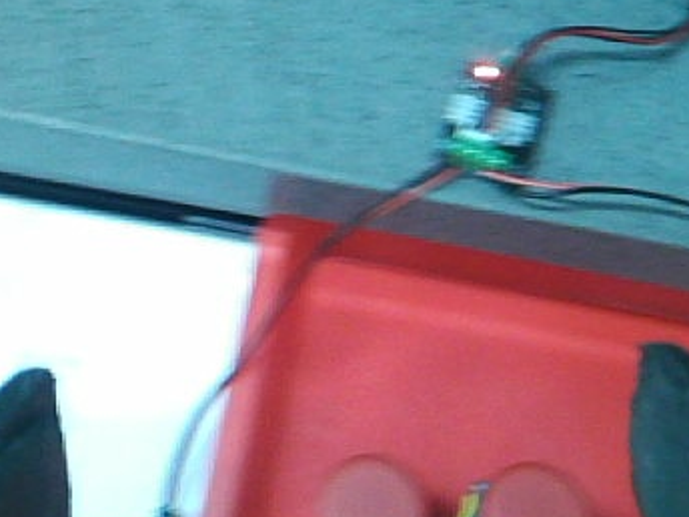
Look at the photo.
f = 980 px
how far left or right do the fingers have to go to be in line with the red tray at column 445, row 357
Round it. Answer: Estimate: 4 cm to the right.
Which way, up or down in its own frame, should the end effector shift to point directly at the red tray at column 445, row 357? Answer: Shift down.
